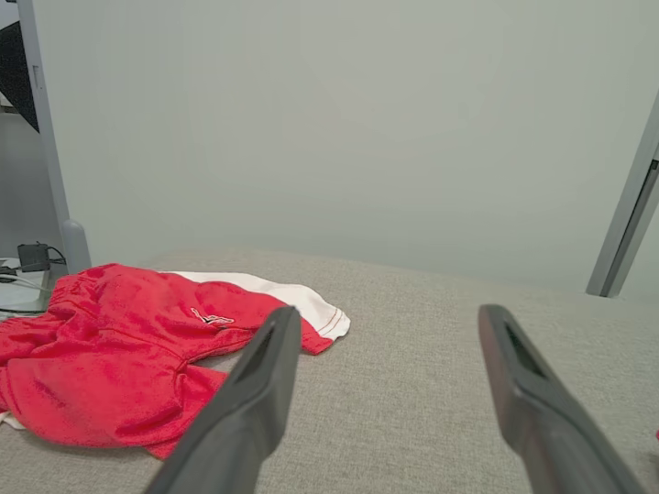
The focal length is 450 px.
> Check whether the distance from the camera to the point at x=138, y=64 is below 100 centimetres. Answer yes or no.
yes
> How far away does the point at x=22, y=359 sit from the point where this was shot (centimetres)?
about 31.6 centimetres
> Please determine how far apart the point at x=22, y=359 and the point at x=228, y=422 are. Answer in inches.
about 12.1 inches
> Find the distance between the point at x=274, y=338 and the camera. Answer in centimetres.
about 9.0 centimetres
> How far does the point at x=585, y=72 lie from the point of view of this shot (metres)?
about 0.629 metres
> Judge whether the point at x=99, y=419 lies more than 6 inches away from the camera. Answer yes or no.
yes
